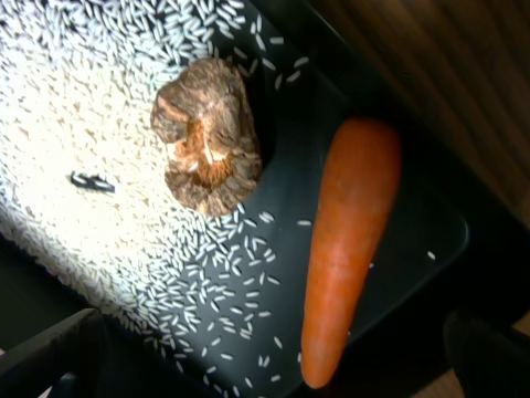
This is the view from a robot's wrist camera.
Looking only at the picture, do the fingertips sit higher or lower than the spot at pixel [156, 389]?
higher
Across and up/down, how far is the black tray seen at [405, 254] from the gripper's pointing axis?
right 6.5 centimeters; down 3.1 centimeters
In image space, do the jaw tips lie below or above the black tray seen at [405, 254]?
below
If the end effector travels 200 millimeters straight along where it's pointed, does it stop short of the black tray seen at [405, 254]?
no
